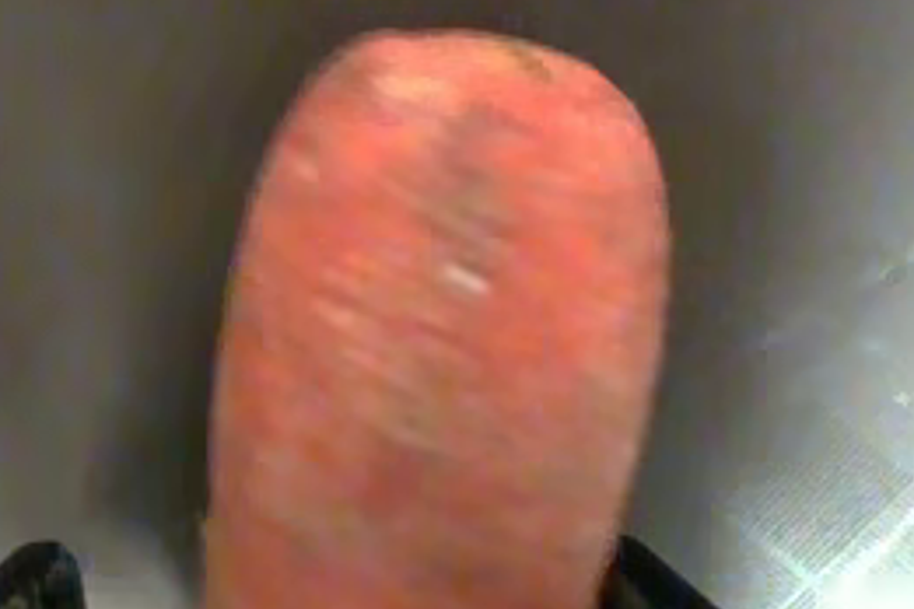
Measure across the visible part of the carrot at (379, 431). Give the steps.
Real size ≈ 2.9 cm
Endpoints: (217, 418), (635, 453)
Size in pixels = √((635 − 217)² + (453 − 418)²) = 419 px
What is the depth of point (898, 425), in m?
0.089
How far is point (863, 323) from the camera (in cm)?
8.8
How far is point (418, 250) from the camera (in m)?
0.071
